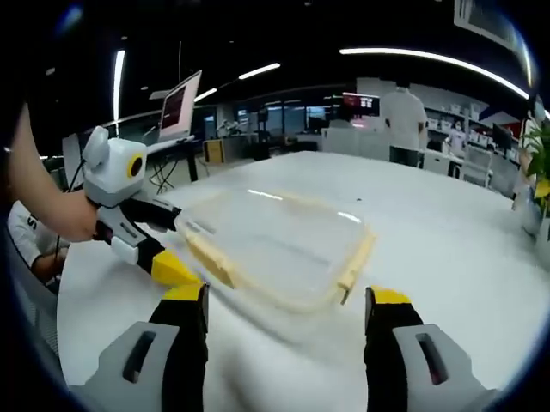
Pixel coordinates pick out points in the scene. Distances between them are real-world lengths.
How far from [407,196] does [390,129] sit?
207.2 cm

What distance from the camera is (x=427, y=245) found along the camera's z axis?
8.02 inches

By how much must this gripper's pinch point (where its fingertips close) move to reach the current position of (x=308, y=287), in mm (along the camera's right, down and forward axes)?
(16, 22, 40)

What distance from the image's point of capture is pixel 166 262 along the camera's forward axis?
135 mm

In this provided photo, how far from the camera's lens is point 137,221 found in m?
0.186

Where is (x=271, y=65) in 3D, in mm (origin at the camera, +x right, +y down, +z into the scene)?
(-275, -3687, 3621)

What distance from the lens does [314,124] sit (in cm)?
447.9

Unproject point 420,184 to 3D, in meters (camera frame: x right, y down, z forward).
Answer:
(0.458, -0.081, 0.470)

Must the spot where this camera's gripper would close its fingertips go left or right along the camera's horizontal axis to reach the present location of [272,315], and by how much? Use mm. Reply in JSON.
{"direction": "left", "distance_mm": 19}

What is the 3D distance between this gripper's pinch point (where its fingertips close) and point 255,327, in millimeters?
58

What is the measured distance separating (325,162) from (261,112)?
15.554ft

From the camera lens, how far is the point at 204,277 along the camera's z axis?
186 mm

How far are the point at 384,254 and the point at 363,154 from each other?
1197 mm

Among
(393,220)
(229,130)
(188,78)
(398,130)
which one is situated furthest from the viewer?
(229,130)

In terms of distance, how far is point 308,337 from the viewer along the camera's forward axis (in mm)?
121

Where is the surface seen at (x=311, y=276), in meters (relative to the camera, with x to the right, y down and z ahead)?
(0.031, 0.072, 0.181)

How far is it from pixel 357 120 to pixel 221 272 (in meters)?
3.264

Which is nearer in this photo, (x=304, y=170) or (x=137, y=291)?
(x=137, y=291)

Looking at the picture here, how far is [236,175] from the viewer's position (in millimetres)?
602

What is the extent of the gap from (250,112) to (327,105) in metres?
2.306

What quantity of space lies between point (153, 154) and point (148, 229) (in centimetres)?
27.9

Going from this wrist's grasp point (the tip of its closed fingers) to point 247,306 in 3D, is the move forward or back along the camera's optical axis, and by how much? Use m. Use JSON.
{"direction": "forward", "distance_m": 0.024}

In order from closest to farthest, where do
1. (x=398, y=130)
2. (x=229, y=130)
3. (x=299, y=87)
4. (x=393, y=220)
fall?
(x=393, y=220)
(x=398, y=130)
(x=299, y=87)
(x=229, y=130)

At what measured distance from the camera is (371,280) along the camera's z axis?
17.0 cm

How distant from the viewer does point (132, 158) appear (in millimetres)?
140

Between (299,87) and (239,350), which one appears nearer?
(239,350)

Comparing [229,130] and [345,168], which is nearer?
[345,168]
